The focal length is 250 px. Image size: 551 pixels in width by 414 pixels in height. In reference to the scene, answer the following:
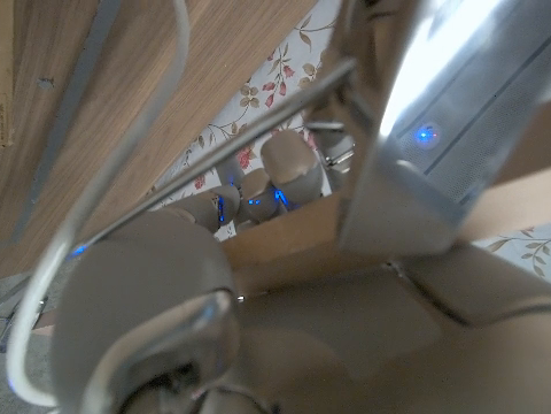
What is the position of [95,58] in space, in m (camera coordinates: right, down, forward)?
(-0.209, -0.158, 0.280)

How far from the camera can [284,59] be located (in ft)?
1.472

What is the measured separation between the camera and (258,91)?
0.479 metres

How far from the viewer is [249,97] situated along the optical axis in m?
0.488

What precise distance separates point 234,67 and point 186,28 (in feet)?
0.426

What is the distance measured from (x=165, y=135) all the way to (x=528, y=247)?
563 millimetres

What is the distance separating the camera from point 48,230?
0.534 metres

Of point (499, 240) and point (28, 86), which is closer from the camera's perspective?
point (28, 86)

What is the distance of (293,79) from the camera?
446mm

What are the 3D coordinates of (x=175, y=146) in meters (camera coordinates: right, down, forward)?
(-0.216, -0.117, 0.525)

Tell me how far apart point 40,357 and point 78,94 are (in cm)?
64.4

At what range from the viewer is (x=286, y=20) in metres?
0.407

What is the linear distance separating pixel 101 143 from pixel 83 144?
0.090ft

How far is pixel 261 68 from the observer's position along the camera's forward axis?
46.9 centimetres

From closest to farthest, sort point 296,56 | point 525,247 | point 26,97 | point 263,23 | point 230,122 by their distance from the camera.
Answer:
point 26,97, point 525,247, point 263,23, point 296,56, point 230,122

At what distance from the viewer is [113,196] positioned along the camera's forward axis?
555 mm

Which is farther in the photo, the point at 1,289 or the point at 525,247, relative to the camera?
the point at 1,289

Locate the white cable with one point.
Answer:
[101,185]
